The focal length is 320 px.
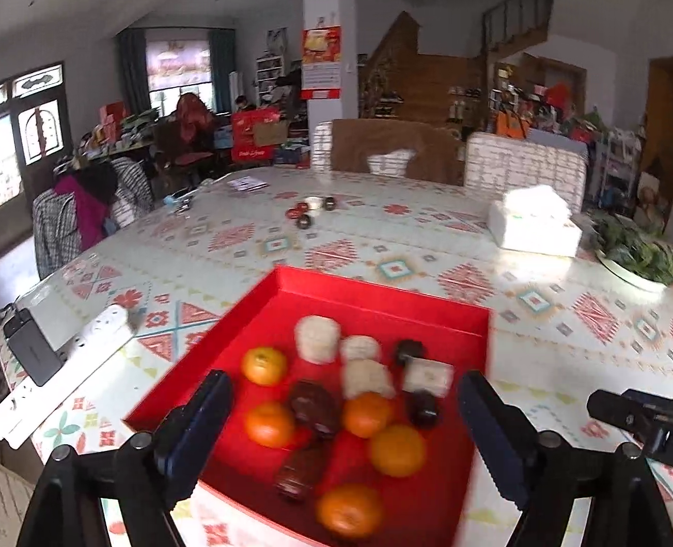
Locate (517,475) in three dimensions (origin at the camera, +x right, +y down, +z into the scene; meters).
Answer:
(0.045, 0.050, 0.058)

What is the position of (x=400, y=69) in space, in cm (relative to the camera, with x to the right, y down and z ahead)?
(84.0, -279.1, 363.7)

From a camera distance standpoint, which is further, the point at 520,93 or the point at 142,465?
the point at 520,93

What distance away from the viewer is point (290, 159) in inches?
102.81

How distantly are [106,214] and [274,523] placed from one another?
1.08m

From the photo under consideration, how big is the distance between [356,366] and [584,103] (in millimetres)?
5194

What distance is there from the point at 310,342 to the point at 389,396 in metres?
0.08

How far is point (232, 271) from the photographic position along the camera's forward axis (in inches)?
16.41

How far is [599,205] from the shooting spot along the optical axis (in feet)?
9.32

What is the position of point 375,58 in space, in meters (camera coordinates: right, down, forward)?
(0.444, -2.567, 3.139)

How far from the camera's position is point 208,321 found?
332 mm

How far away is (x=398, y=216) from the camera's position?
558mm

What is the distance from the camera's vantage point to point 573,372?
23.7 centimetres

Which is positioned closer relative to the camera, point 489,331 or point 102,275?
point 489,331

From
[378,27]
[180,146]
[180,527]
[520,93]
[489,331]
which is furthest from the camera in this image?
[378,27]

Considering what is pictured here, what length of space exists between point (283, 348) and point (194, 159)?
3366 mm

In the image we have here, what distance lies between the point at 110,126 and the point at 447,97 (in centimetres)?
426.9

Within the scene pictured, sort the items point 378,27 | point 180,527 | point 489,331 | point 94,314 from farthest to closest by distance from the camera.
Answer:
point 378,27 > point 94,314 > point 489,331 > point 180,527

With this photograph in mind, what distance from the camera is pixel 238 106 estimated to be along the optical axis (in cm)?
580.0

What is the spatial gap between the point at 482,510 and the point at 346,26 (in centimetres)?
300.4

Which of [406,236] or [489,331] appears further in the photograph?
[406,236]

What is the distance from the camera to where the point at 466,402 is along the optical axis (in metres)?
0.10

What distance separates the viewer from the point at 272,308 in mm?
340
